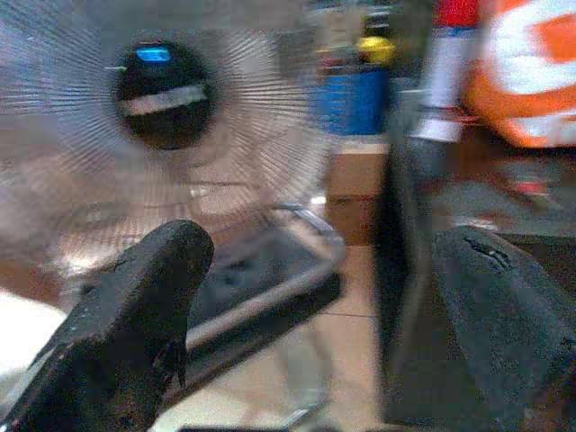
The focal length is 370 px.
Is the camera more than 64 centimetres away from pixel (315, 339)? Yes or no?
yes
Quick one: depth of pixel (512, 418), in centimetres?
6.6 centimetres
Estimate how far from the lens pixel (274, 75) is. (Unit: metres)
0.384 metres
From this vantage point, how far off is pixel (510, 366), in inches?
2.7 inches
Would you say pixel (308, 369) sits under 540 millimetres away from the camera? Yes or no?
no
